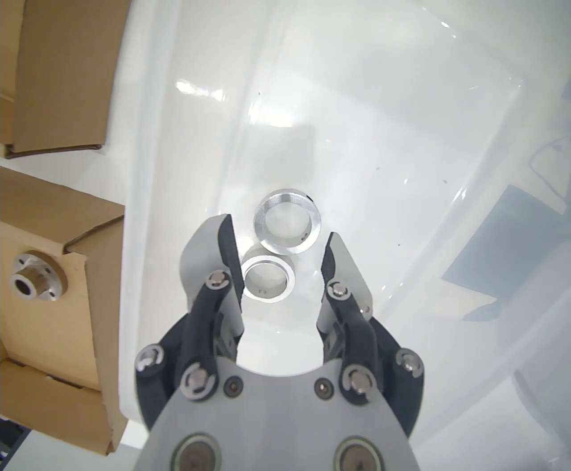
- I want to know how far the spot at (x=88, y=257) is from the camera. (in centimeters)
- Approximately 12.1 cm.
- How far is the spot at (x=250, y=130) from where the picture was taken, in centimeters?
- Approximately 14.6 cm.
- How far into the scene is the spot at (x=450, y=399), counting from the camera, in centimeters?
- Approximately 28.1 cm.
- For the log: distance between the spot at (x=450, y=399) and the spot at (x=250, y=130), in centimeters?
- Approximately 42.7 cm.
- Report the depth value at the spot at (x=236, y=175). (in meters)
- Approximately 0.158 m.
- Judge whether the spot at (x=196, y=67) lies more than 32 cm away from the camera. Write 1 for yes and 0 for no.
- 0
